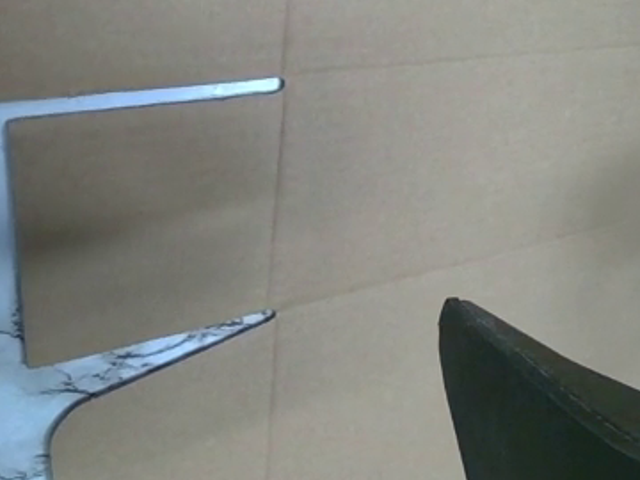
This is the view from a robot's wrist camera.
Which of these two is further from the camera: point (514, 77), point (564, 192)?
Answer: point (564, 192)
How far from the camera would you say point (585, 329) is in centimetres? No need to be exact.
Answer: 28
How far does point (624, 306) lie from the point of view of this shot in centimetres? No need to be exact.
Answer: 29
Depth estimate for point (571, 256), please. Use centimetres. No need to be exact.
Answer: 25
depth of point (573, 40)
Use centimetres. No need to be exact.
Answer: 21
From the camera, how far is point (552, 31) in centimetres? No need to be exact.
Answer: 20
